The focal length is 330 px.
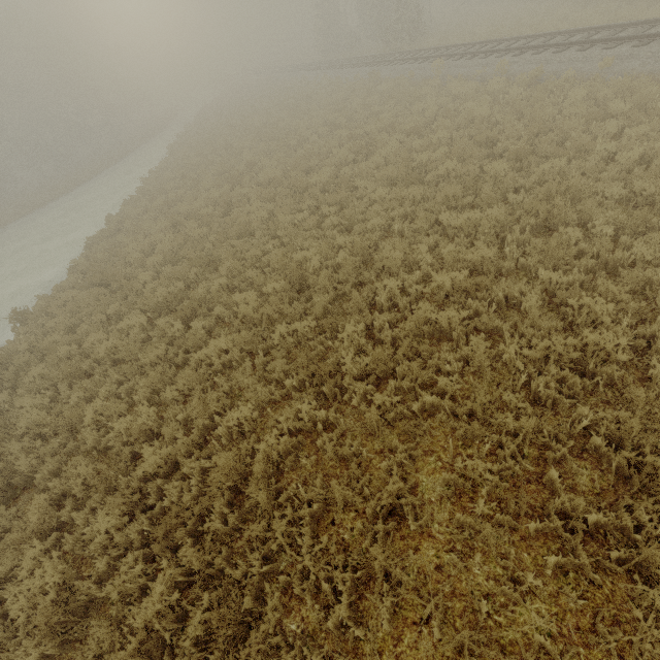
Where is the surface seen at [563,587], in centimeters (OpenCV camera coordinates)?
(246, 271, 348)

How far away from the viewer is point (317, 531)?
4586mm

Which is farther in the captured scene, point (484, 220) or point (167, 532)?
point (484, 220)

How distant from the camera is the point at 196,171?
66.2 feet

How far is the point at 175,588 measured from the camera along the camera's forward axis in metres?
4.52

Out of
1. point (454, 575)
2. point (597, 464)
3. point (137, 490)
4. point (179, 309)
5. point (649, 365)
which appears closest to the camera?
point (454, 575)

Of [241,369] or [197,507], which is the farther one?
[241,369]

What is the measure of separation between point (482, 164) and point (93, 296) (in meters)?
13.5

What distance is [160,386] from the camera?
23.7 ft

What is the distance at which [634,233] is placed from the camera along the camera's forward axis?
20.7 ft

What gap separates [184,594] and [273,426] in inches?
102

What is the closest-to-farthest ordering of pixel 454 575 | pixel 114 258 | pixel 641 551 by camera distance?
pixel 641 551 < pixel 454 575 < pixel 114 258

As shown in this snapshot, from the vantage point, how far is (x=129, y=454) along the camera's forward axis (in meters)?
6.34

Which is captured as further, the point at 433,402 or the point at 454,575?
the point at 433,402

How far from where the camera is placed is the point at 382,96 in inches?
725

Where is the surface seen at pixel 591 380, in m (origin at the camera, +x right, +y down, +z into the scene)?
(3.79, 0.72, 4.78)

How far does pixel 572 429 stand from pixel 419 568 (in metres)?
2.64

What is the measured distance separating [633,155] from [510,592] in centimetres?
987

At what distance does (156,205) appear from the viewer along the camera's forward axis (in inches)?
669

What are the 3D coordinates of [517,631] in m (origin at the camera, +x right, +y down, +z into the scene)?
(1.91, 3.08, 3.37)

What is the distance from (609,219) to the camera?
21.5 ft

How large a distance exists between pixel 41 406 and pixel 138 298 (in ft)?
13.4

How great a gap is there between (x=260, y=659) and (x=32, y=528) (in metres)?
4.86
